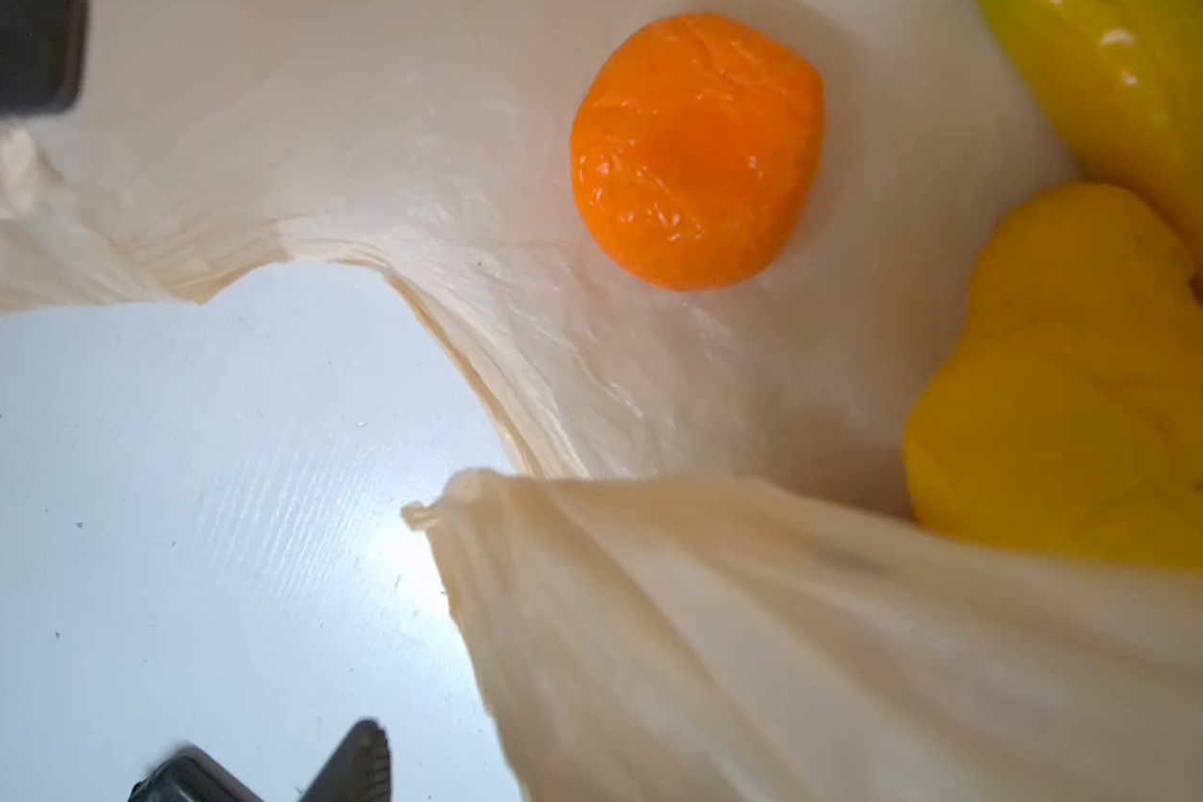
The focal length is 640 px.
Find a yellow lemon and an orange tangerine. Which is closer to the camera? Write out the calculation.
Yellow lemon: pixel (1105, 399), depth ≈ 11.2 cm
Orange tangerine: pixel (698, 151), depth ≈ 14.4 cm
Comparison: 11.2 < 14.4
Closer to the camera: yellow lemon
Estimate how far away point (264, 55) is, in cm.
20.4
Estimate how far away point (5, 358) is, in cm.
23.9
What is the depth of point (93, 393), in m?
0.230
